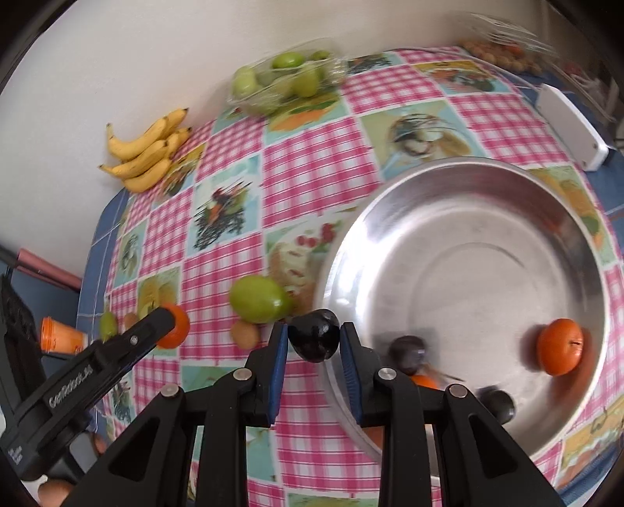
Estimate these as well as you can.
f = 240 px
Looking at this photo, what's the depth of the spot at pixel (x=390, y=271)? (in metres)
0.178 metres

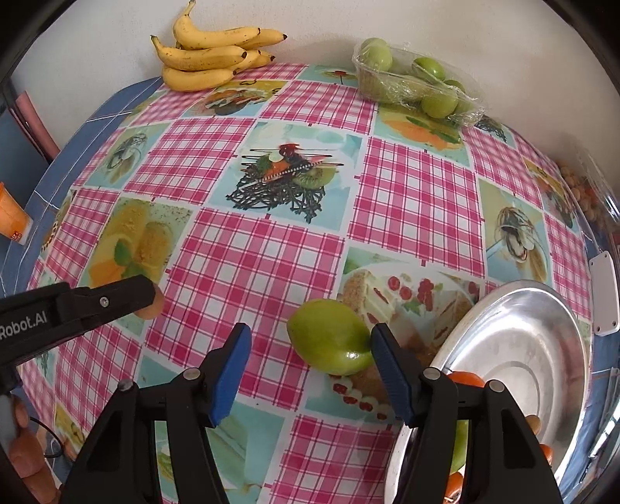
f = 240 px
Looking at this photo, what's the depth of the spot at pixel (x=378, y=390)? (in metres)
0.136 metres

